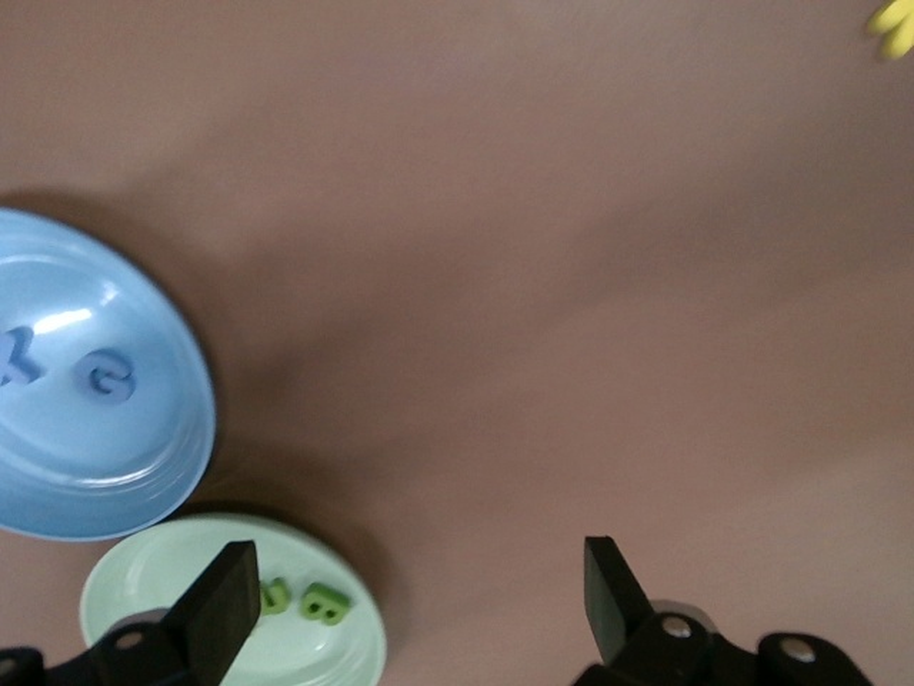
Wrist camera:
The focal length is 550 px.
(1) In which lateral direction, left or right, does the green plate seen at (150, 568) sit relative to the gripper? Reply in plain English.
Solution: The lateral correction needed for the green plate seen at (150, 568) is to the left.
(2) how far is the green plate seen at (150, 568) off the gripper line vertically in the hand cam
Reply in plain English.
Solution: In the gripper's frame, the green plate seen at (150, 568) sits relative to its pointing line, up or down, at 11.1 cm down.
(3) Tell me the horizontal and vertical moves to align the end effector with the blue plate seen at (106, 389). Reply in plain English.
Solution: To center the blue plate seen at (106, 389) on the tool axis, the gripper moves 19.2 cm left and 1.6 cm up.
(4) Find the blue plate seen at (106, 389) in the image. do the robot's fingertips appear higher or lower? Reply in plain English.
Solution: The robot's fingertips are lower in the image.
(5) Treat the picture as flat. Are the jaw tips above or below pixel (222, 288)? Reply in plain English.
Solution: The jaw tips appear below pixel (222, 288) in the picture.
